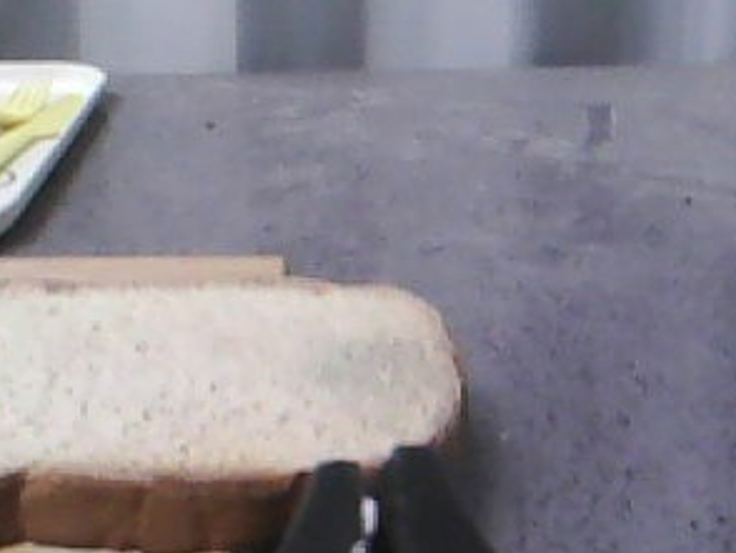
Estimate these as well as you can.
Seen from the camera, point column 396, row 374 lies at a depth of 31.2 cm.
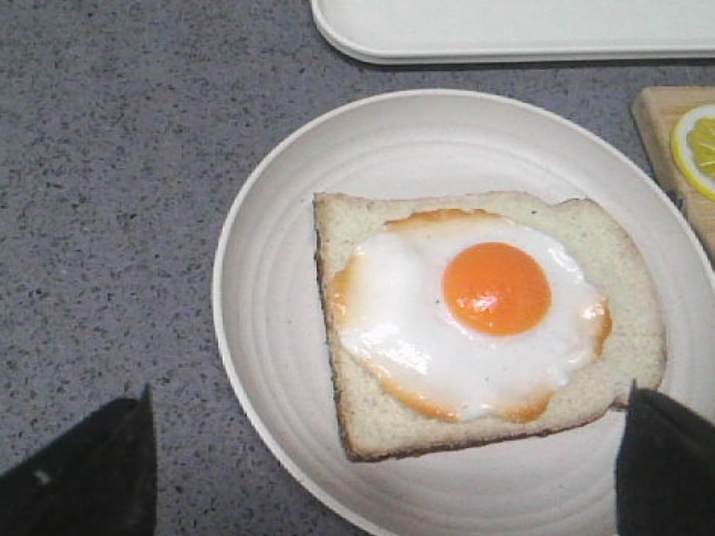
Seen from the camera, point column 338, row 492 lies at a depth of 24.9 cm.
